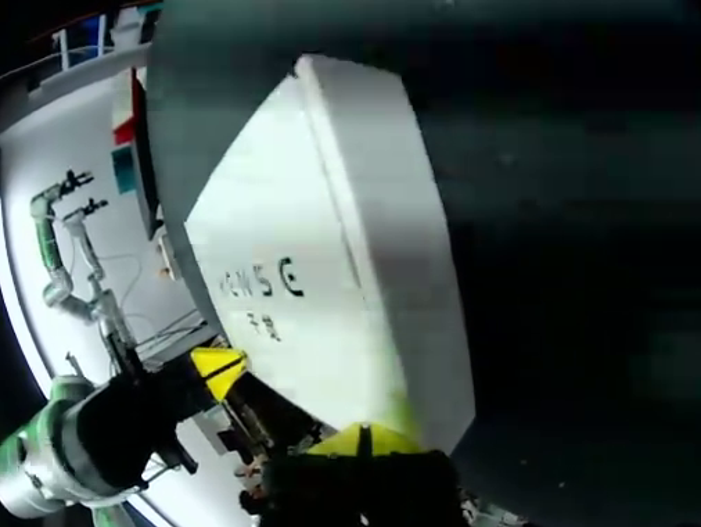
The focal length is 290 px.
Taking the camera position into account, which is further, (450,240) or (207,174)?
(207,174)

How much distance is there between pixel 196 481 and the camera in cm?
228.1

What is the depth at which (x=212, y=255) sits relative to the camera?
174mm

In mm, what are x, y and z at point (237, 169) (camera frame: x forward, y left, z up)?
(105, 44, 38)

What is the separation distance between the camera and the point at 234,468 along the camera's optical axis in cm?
266.6

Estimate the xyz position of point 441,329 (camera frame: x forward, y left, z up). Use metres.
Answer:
(0.089, -0.029, -0.021)

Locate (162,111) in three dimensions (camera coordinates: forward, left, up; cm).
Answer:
(37.2, 31.7, 27.5)

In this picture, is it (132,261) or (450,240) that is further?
(132,261)

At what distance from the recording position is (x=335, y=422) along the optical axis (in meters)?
0.122

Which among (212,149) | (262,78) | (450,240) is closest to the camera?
(450,240)

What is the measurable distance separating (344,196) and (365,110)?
27mm

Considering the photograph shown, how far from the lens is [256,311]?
0.488 ft

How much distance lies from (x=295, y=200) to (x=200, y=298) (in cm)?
54.3

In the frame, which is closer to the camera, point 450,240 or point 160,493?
point 450,240

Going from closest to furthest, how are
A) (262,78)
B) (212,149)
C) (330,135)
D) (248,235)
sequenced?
(330,135) → (248,235) → (262,78) → (212,149)

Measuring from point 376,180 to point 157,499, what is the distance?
3835mm

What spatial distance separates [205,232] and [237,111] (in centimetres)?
8.7

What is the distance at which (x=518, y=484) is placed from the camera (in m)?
0.095

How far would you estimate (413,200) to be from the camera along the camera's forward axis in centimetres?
8.3

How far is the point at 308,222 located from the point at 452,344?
0.062 m

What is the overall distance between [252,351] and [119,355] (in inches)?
4.73

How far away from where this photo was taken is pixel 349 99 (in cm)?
7.0

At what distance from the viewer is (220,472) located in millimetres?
2534
